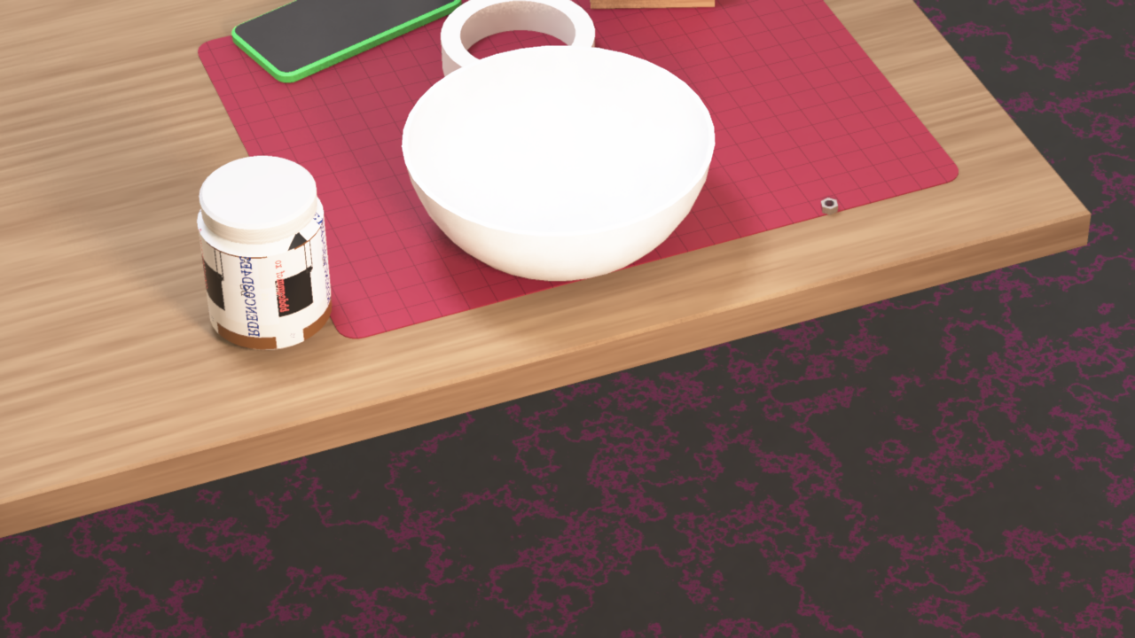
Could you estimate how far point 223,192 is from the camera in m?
1.640

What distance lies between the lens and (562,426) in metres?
2.789

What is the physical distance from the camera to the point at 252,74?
74.35 inches

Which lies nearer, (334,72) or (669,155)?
(669,155)

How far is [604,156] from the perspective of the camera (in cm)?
178.9

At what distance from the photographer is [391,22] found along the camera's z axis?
1.916 meters

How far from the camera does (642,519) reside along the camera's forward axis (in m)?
2.691

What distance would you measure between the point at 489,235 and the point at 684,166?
15.6cm

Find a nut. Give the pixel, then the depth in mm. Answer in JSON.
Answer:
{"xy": [829, 206], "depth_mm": 1774}

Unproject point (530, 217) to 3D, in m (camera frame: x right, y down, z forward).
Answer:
(-0.023, -0.062, 1.765)

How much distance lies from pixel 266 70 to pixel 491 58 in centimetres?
19.1

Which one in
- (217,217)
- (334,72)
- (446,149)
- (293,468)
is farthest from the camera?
(293,468)

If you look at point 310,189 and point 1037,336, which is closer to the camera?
point 310,189

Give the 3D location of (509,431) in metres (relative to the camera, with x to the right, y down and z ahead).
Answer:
(-0.056, 0.110, 2.784)

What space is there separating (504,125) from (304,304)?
0.203 meters

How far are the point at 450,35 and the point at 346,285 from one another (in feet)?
0.761

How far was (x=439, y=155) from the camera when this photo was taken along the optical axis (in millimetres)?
1756

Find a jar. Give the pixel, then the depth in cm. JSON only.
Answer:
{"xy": [264, 252], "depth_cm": 162.8}

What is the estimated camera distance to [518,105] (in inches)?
70.44
